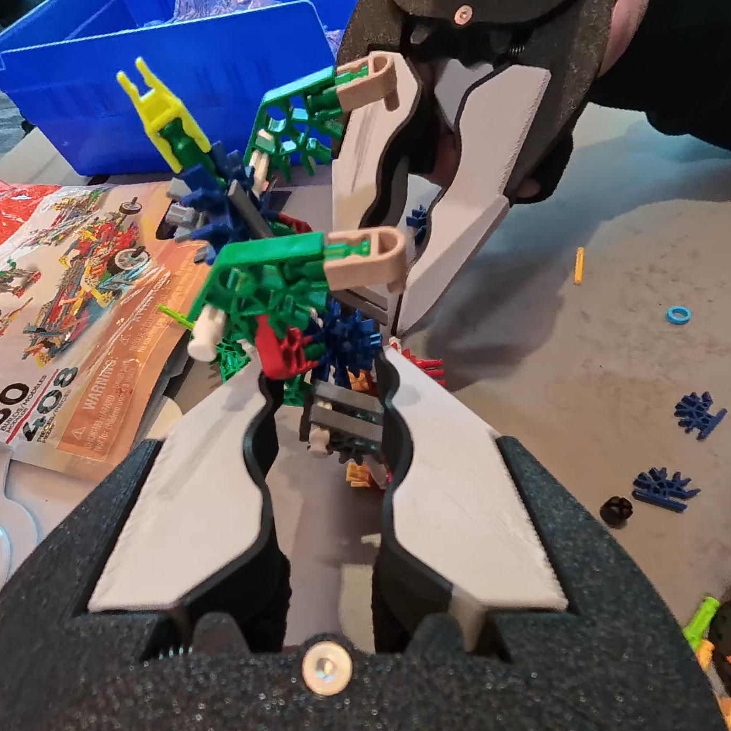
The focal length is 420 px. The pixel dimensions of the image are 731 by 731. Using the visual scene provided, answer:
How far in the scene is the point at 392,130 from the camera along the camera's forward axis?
0.565ft

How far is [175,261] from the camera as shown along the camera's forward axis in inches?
10.63

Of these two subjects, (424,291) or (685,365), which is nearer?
(424,291)

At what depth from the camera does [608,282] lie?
0.793 feet

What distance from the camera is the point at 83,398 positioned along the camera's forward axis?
22.3 cm

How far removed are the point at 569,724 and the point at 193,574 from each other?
52mm

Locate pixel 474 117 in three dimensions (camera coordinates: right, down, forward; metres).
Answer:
(0.038, -0.087, 0.162)

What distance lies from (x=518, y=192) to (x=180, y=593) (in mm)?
161

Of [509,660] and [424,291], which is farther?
[424,291]

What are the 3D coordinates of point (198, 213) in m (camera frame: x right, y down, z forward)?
(-0.042, -0.037, 0.105)

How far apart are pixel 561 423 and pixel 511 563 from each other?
0.145m

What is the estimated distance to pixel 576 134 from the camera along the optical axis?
32.1cm

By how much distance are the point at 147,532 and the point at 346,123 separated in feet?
0.553

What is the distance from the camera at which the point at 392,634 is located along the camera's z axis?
0.506 ft

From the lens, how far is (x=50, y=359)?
0.849 feet

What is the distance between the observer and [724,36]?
213mm

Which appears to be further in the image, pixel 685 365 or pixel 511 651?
pixel 685 365

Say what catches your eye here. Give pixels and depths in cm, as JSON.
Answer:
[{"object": "multicoloured construction-toy model", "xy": [278, 285], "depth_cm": 8.5}]
